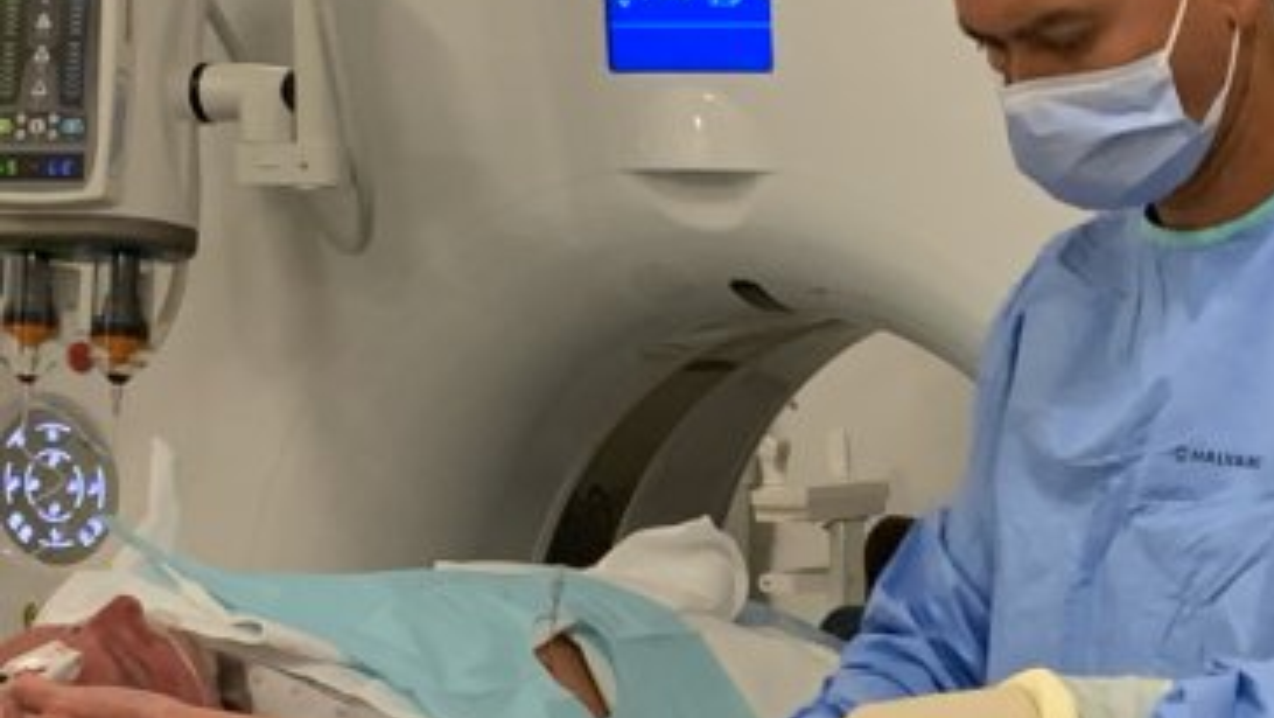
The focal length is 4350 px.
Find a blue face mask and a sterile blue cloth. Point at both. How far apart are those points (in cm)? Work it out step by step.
Blue face mask: pixel (1114, 127), depth: about 248.2 cm
Sterile blue cloth: pixel (512, 691), depth: about 297.8 cm
Offset across the image: about 52.1 cm
Depth offset = 297.8 - 248.2 = 49.6 cm
Distance = sqrt(offset across the image^2 + depth offset^2) = sqrt(52.1^2 + 49.6^2) = 71.9 cm
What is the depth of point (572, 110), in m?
3.111
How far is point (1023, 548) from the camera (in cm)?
254.8
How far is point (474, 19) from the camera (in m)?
3.137
